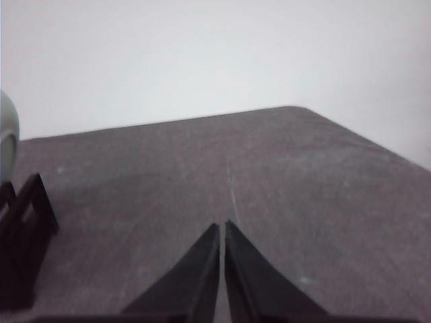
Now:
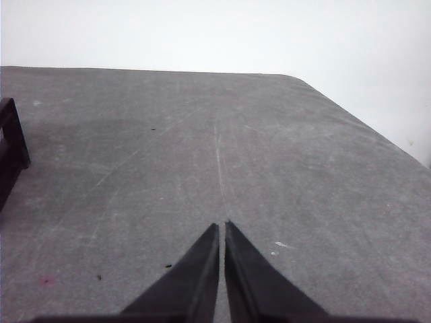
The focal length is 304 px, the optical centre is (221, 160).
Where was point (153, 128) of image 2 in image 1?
[169, 178]
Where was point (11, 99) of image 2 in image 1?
[38, 175]
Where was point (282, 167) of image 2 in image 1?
[297, 200]
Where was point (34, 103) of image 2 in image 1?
[58, 170]
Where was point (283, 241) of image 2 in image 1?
[307, 276]
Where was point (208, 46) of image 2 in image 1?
[212, 92]
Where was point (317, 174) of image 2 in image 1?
[333, 202]
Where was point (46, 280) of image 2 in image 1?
out of view
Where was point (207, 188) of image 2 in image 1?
hidden
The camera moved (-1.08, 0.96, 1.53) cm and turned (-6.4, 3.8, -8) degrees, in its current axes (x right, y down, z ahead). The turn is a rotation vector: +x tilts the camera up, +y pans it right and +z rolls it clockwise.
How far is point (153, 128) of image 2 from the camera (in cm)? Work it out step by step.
In image 1: (169, 178)
Lens distortion: small
Without the rotation = (169, 178) rotated by (6.4, -3.8, 8) degrees = (148, 135)
Disparity in y = 135 - 128 = 7 px, too small to triangulate
Depth by eye ≈ 45.7 cm
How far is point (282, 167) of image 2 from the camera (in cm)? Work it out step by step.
In image 1: (297, 200)
Lens distortion: small
Without the rotation = (297, 200) rotated by (6.4, -3.8, 8) degrees = (272, 174)
Disparity in x = 272 - 282 = -10 px
Pixels from centre = 272 - 221 = 51 px
Depth = (focal length · move right - pixels from centre · move ahead) / disparity = (304 · (-1.08) - 51 · 1.53) / (-10) = (-328.32 - 78.03) / (-10) = -406.35 / (-10) = 40.6 cm
